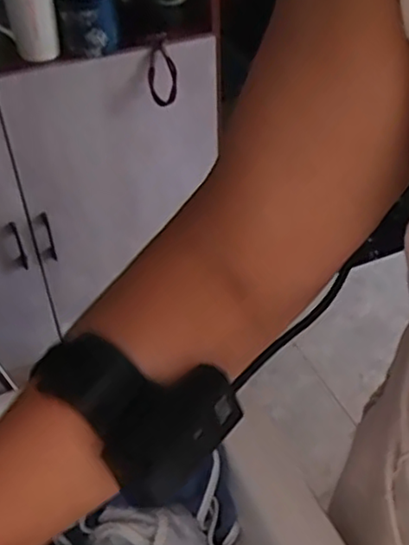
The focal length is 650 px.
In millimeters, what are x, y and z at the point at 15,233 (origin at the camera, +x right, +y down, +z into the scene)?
(-393, -80, 1375)

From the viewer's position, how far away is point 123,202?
150.1cm

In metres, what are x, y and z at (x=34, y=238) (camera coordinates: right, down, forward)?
(-0.362, -0.071, 1.404)

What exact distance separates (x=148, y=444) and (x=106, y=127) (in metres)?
1.067

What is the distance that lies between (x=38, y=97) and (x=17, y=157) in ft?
0.394

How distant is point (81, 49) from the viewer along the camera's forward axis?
4.075ft

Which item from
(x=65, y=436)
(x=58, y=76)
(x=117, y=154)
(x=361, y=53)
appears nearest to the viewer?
(x=361, y=53)

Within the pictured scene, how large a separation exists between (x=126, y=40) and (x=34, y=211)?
38.3 cm

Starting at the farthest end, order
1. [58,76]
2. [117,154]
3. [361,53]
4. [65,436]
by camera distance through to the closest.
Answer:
[117,154] → [58,76] → [65,436] → [361,53]

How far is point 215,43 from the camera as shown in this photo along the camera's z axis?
1.333 metres

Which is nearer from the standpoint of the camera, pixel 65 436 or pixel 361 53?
pixel 361 53

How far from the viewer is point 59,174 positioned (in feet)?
4.381

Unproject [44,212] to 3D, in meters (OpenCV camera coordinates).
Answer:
(-0.329, -0.122, 1.363)

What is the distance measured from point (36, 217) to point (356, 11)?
3.884 feet

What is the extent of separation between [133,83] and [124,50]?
60 millimetres

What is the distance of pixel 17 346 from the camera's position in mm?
1623

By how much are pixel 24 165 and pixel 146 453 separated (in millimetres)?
1084

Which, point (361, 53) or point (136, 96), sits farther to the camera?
point (136, 96)

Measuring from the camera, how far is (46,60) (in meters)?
1.235

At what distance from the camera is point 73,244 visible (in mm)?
1471

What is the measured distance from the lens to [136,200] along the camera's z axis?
5.021ft

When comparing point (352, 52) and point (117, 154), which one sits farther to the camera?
point (117, 154)

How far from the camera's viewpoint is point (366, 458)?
497 millimetres
